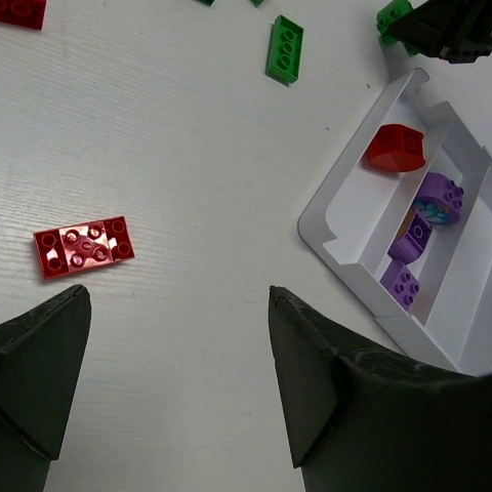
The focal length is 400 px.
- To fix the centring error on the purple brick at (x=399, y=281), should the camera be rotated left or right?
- right
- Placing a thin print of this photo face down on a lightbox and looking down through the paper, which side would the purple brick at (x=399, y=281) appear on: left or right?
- left
